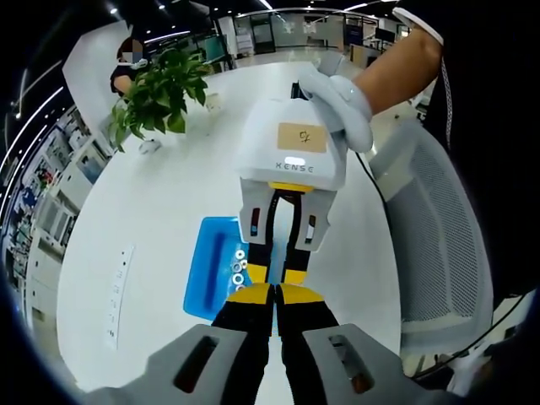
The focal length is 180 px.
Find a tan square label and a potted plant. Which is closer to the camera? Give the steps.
Tan square label: pixel (295, 137), depth: about 8.8 cm
Potted plant: pixel (154, 105), depth: about 37.0 cm
Comparison: 8.8 < 37.0
Closer to the camera: tan square label
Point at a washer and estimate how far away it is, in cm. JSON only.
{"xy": [237, 278], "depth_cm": 27.7}
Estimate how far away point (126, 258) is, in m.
0.315
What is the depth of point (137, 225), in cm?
37.0
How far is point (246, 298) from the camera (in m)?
0.086
